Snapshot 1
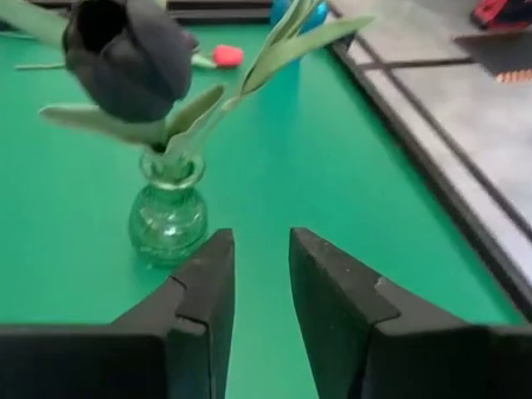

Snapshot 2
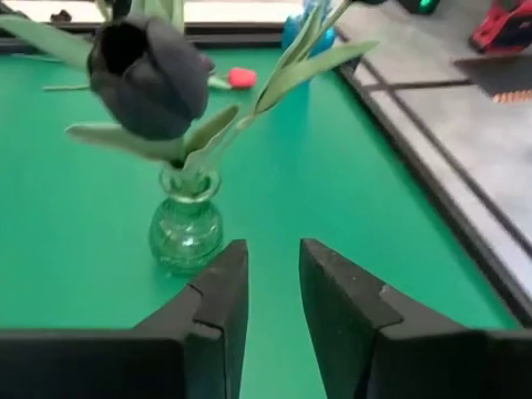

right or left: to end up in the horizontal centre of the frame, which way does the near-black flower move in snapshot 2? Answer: right
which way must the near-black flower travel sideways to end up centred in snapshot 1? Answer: right
